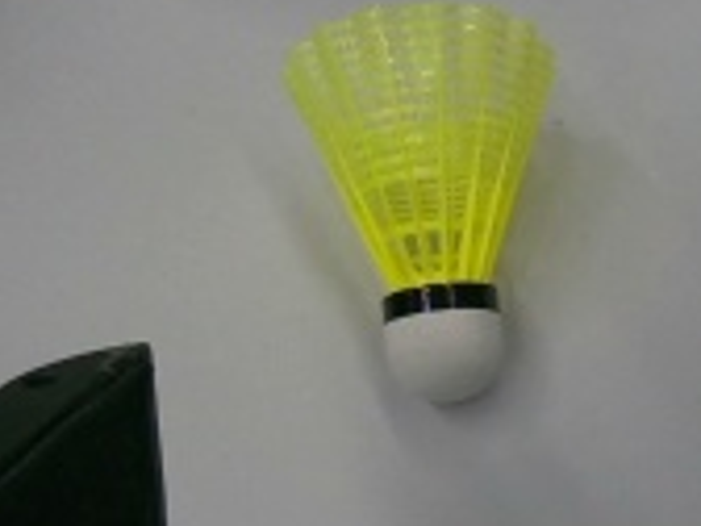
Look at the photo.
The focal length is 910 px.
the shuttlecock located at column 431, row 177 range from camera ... 7.8 in
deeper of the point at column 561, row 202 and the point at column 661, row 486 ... the point at column 561, row 202
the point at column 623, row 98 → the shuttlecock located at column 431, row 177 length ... 3.1 in
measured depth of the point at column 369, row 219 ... 8.1 in
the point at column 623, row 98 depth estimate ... 9.7 in
